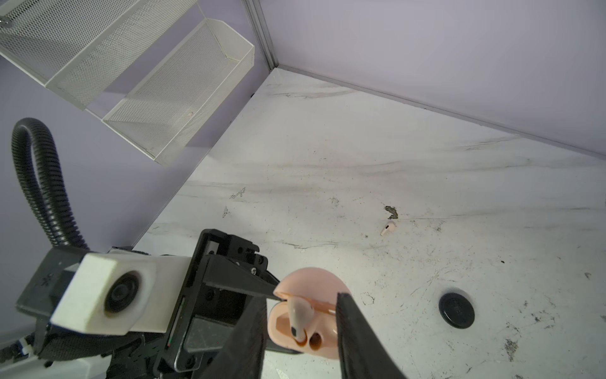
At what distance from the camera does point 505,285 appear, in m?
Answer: 0.359
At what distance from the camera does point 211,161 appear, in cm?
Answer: 62.6
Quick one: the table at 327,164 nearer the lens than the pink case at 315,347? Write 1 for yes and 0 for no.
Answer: 0
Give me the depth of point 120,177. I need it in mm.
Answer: 508
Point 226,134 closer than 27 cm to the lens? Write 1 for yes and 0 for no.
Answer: 0
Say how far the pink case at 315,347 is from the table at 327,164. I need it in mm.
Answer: 444
